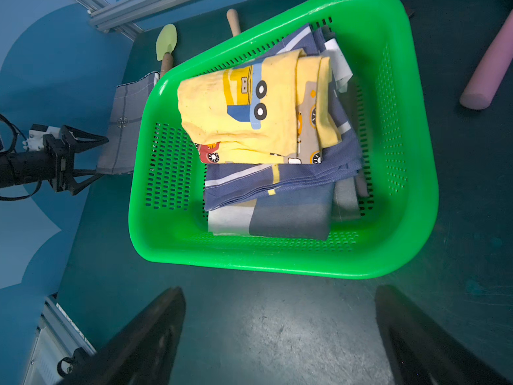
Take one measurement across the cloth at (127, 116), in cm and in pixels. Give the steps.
True size: about 22.6 cm
Opposite edges: (112, 173), (138, 80)
Size in the image = sqrt((138 - 112)^2 + (173 - 80)^2) = 97 px
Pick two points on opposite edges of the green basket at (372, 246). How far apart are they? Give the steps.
True size: about 26.6 cm
Opposite edges: (283, 12), (283, 272)
Size in the image = 272 - 12 = 260 px
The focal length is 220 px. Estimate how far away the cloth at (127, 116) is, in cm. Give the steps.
Depth = focal length * true size / size in the image = 220 * 22.6 / 97 = 51.3 cm
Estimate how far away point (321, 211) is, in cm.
24.4
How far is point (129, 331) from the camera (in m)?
0.072
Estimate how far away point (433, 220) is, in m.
0.161
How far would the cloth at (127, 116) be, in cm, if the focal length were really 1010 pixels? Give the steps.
Depth = focal length * true size / size in the image = 1010 * 22.6 / 97 = 235.3 cm
